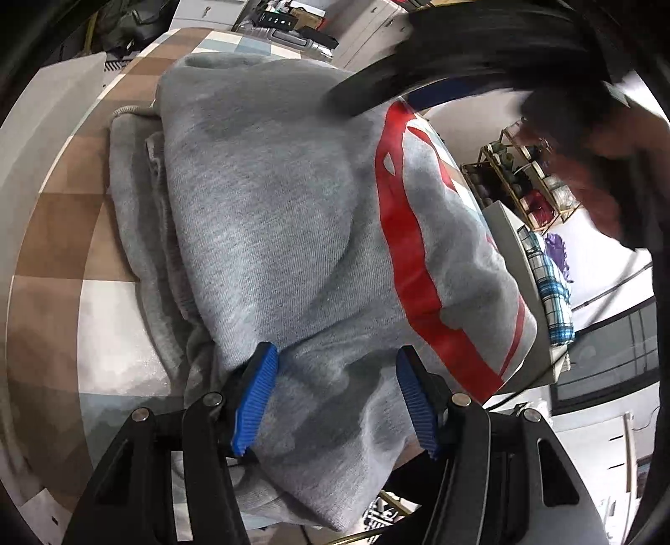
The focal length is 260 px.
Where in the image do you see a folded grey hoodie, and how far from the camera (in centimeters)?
[277,218], 12.2 centimeters

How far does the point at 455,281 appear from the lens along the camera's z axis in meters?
0.151

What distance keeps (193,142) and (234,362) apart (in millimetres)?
113

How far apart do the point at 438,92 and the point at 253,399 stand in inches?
11.82

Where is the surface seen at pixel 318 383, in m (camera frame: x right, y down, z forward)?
(-0.007, 0.046, 0.118)

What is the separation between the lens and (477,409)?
0.236 ft

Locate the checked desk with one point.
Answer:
[50, 235]

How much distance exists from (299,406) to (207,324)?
56 millimetres

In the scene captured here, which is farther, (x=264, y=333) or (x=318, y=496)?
(x=264, y=333)

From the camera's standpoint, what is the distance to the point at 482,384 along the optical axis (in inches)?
5.39

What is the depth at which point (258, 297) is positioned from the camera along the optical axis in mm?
114

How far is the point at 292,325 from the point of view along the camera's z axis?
123 mm

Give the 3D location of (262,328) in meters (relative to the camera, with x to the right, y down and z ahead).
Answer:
(-0.033, 0.020, 0.115)

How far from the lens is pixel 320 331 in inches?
5.08

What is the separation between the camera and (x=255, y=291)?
0.113 meters

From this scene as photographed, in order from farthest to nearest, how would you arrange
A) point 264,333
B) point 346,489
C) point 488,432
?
1. point 264,333
2. point 346,489
3. point 488,432

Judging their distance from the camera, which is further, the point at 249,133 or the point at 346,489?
the point at 249,133

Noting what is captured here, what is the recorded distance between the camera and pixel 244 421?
0.074 metres
